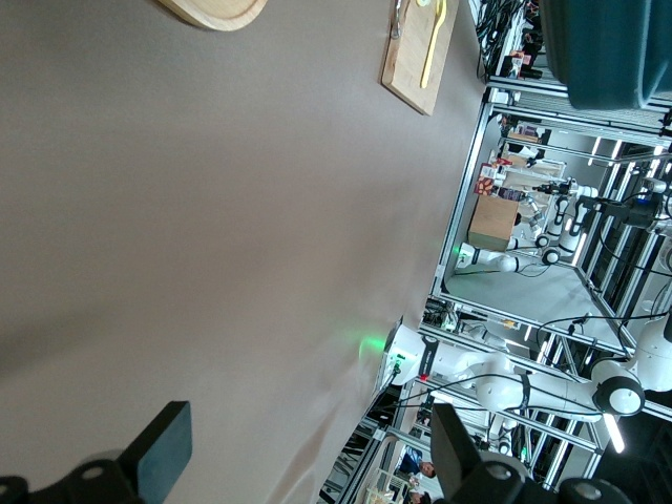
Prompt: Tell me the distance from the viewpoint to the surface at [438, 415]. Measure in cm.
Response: About 13.8 centimeters from the camera.

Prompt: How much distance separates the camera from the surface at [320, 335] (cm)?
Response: Maybe 64.3 centimeters.

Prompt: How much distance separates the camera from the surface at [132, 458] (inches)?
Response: It's about 4.5 inches away.

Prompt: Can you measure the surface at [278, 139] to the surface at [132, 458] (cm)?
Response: Close to 30.2 centimeters.

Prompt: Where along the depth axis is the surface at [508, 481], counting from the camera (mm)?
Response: Looks like 99 millimeters.

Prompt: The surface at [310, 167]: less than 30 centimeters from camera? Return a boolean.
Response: False

